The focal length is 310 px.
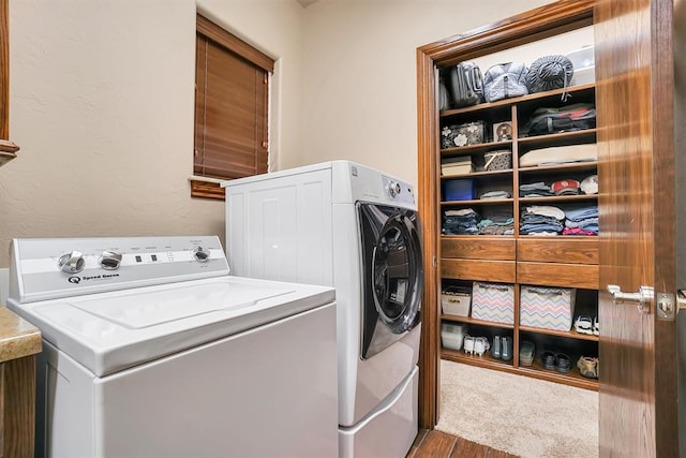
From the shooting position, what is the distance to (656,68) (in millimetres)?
588

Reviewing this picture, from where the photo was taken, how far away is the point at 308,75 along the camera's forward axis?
7.35 ft

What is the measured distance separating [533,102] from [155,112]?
267cm

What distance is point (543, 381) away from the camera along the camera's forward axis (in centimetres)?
229

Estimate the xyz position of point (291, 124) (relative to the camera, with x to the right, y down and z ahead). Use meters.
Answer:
(-0.36, -0.73, 2.16)

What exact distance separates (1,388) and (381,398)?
107 cm

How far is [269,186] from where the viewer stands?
1.26m

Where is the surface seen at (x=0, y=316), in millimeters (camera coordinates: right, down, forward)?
(-781, 200, 705)

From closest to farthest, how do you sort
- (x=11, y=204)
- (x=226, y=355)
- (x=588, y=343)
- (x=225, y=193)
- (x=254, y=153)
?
1. (x=226, y=355)
2. (x=11, y=204)
3. (x=225, y=193)
4. (x=254, y=153)
5. (x=588, y=343)

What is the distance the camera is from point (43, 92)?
1100 millimetres

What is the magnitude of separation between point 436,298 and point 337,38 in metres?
1.82

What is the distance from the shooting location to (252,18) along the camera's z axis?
6.15ft

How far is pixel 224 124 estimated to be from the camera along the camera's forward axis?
180 centimetres

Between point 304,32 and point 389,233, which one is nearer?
point 389,233

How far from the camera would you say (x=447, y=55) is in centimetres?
170

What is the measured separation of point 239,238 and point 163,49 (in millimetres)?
945

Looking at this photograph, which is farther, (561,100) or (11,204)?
(561,100)

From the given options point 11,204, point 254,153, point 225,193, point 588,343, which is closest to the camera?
point 11,204

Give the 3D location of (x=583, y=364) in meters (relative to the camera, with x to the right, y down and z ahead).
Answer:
(1.75, 0.98, 2.25)

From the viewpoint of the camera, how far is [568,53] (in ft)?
8.48

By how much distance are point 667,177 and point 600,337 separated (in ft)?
3.28

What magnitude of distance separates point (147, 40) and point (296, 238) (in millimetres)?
1130

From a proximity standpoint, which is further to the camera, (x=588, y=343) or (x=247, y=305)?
(x=588, y=343)
